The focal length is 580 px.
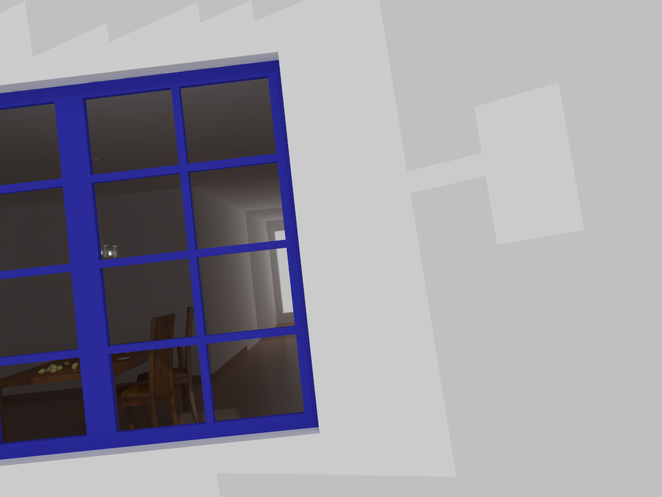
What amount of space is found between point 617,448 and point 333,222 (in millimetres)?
1324

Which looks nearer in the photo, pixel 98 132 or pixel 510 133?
pixel 510 133

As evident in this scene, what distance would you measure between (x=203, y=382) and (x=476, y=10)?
1.75 meters

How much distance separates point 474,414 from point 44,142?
12.7 ft

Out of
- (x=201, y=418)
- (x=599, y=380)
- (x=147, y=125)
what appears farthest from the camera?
(x=201, y=418)

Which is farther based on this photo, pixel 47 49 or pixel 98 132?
pixel 98 132

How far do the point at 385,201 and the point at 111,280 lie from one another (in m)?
6.12

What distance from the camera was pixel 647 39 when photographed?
84.1 inches

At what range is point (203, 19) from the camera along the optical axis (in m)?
2.19

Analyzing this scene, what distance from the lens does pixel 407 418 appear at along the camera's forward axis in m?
2.13

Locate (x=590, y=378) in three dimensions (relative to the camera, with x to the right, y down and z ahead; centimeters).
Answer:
(95, 47, 212)

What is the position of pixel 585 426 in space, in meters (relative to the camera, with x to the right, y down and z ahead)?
(0.93, 0.65, 2.11)

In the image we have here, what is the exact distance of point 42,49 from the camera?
2205 millimetres

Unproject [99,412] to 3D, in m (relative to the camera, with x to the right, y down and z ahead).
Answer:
(-0.90, 0.64, 2.25)

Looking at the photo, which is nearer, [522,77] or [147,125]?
[522,77]

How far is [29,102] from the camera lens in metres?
2.29

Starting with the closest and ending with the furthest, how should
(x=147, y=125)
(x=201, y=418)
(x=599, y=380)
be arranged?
(x=599, y=380), (x=147, y=125), (x=201, y=418)

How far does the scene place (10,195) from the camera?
6603 millimetres

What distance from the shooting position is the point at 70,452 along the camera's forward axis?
225 cm

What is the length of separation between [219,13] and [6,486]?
6.39 ft

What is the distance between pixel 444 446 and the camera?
2.13m

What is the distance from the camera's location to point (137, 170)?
227 centimetres

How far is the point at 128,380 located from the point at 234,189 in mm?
2883
